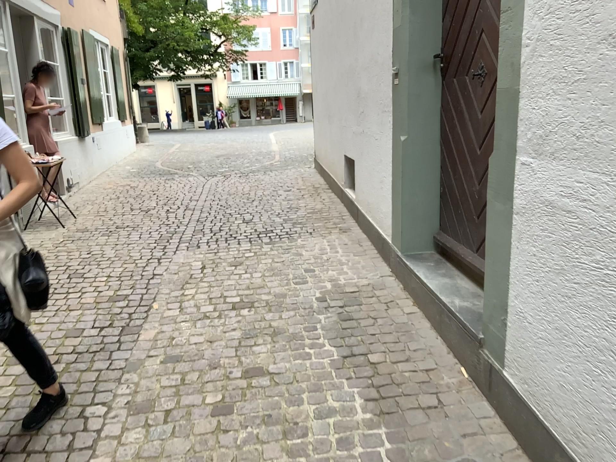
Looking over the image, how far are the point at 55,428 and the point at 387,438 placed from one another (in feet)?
4.65

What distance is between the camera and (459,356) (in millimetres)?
2490

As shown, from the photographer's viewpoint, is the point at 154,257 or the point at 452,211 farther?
the point at 154,257

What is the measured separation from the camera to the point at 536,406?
1.83m

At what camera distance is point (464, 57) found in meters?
2.87

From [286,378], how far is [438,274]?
1.14m

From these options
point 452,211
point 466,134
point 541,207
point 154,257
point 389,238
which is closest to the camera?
point 541,207

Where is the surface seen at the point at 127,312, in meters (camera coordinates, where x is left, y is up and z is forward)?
(1.13, -0.53, 3.30)

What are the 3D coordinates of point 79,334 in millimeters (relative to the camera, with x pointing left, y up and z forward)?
(1329, -614, 3051)

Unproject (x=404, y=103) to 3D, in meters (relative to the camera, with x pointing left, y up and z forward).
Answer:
(-0.66, 0.83, 3.32)

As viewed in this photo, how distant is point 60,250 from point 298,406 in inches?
130

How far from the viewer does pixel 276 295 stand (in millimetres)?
3410

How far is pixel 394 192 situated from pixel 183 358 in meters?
1.74

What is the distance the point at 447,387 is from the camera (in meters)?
2.32

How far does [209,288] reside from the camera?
3.60 metres

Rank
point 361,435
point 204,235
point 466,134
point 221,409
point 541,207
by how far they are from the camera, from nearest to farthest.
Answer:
point 541,207, point 361,435, point 221,409, point 466,134, point 204,235

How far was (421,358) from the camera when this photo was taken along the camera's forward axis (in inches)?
101

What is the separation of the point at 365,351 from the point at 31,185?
1.73 meters

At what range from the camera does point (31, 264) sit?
1.90m

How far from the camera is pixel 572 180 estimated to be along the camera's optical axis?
1531mm

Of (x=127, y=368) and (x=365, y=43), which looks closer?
(x=127, y=368)

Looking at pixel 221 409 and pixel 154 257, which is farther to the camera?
pixel 154 257

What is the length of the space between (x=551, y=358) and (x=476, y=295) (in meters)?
0.91
